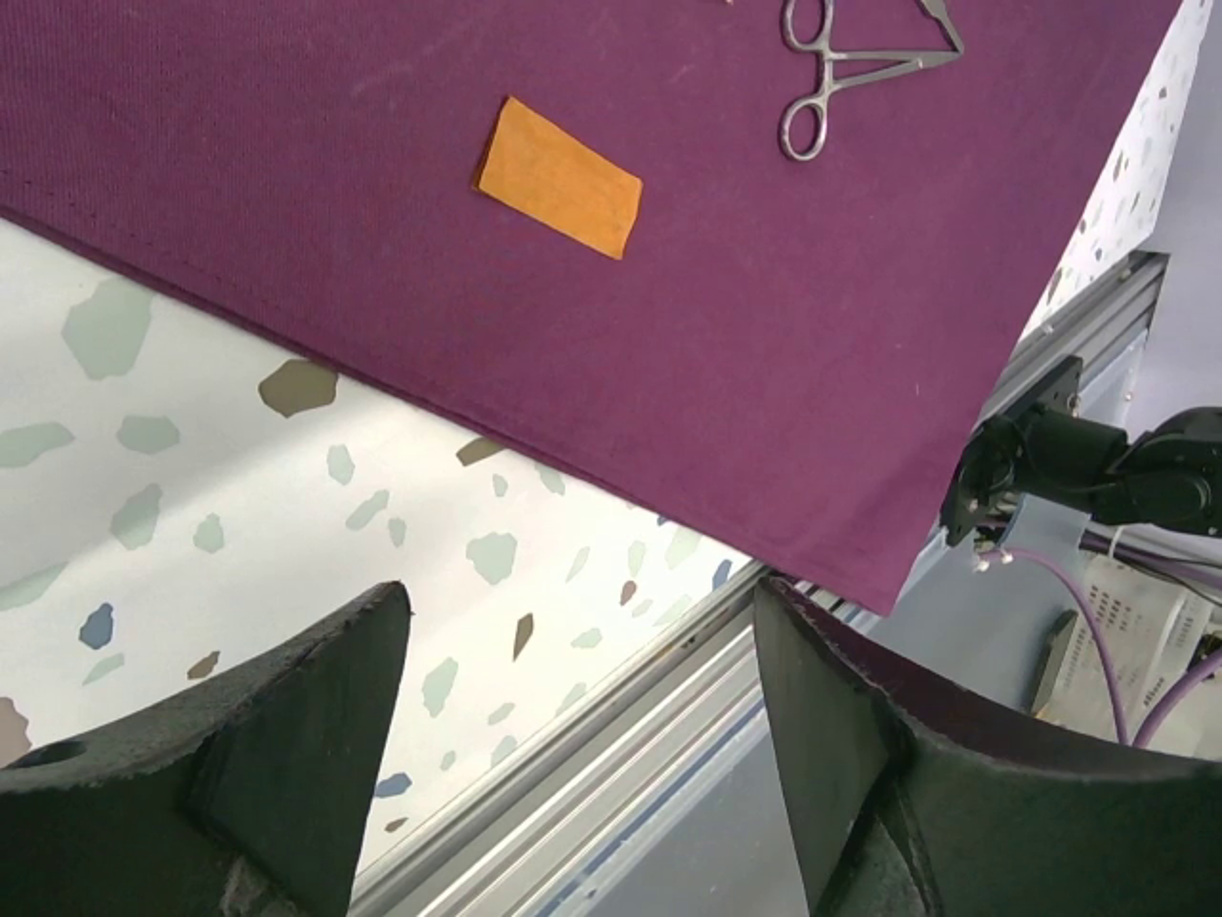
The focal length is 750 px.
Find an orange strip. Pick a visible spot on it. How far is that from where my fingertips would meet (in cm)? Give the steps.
Where the fingertips would meet: at (582, 587), depth ≈ 14.8 cm
Orange strip: at (541, 172), depth ≈ 20.3 cm
Ahead = object depth − fingertip depth = 20.3 − 14.8 = 5.5 cm
Right of the fingertips ≈ -1.4 cm
Down from the fingertips ≈ -10.4 cm
Straight-line distance = √(ahead² + right² + down²) = √(5.5² + (-1.4)² + (-10.4)²) = 11.8 cm
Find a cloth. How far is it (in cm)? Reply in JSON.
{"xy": [774, 377], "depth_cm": 31.2}
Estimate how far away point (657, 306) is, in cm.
25.2
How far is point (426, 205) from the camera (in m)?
0.185
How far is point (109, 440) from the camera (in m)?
0.157
